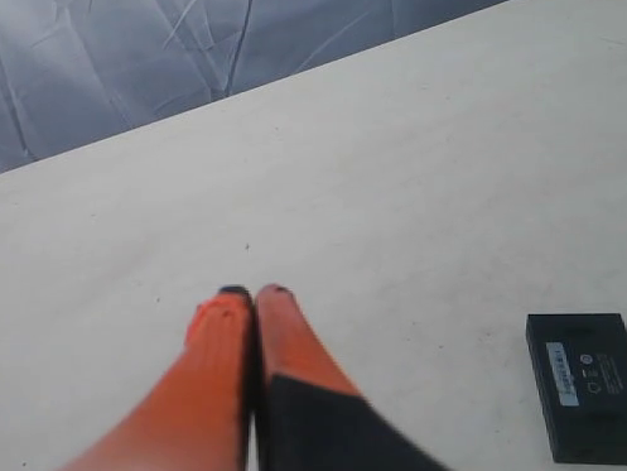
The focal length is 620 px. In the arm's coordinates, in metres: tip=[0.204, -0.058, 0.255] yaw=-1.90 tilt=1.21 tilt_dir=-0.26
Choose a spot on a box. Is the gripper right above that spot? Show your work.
Box: pixel (592, 385)
Where the gripper would land: below the image
Gap right in the image ≈ 0.145 m
Gap up in the image ≈ 0.113 m
Image right, in the arm's axes = (cos(yaw), sin(yaw)) = (cos(-1.90), sin(-1.90)) = (-0.323, -0.946)
Image up, in the arm's axes = (-sin(yaw), cos(yaw)) = (0.946, -0.323)
Move = gap right × image right + gap up × image up = 0.145 × (-0.323, -0.946) + 0.113 × (0.946, -0.323) = (0.060, -0.174) m
New position = tip + move = (0.204, -0.058) + (0.060, -0.174) = (0.264, -0.232) m
Length of the move = √(0.060² + (-0.174)²) = 0.184 m
Lined up (within 0.02 m)? 0.184 ≥ 0.02, so no
